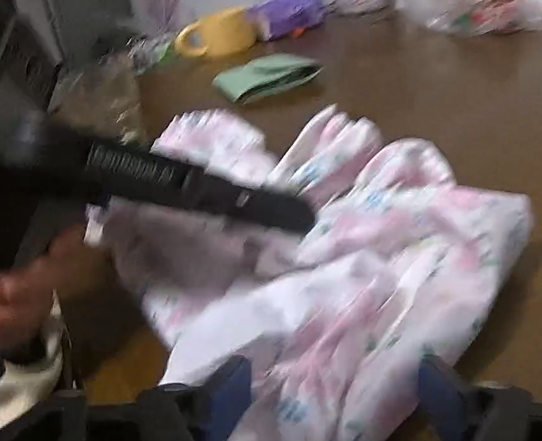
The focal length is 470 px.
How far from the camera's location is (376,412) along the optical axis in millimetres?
138

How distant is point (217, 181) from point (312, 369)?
9.5cm

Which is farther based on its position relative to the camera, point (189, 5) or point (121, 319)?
point (189, 5)

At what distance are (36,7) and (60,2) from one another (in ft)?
1.115

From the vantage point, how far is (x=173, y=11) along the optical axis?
7.553 feet

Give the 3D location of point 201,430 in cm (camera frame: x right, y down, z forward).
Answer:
(-1.5, 4.2, 8.9)

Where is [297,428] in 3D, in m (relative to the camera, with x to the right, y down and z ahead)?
(0.007, 0.061, 0.131)

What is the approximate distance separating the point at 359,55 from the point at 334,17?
380 millimetres

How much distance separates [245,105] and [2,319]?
40.4 centimetres

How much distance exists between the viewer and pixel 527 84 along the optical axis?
0.428m

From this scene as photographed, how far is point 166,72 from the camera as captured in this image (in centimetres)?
87.2

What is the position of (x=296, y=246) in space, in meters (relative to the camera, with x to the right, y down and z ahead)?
(0.012, 0.012, 0.222)

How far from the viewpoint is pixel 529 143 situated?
0.325 meters

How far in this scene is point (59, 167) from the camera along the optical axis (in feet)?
0.605

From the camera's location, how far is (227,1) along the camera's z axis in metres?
1.748

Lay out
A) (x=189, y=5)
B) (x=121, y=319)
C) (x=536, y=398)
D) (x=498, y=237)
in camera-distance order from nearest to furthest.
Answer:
1. (x=536, y=398)
2. (x=498, y=237)
3. (x=121, y=319)
4. (x=189, y=5)

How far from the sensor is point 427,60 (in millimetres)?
559

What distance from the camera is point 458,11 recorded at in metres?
0.643

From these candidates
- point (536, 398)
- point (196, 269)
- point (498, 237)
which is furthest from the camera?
point (196, 269)

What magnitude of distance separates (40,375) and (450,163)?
0.628 metres

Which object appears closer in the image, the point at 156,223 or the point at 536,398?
the point at 536,398

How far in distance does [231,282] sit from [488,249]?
0.118 metres

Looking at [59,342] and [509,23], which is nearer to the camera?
[509,23]
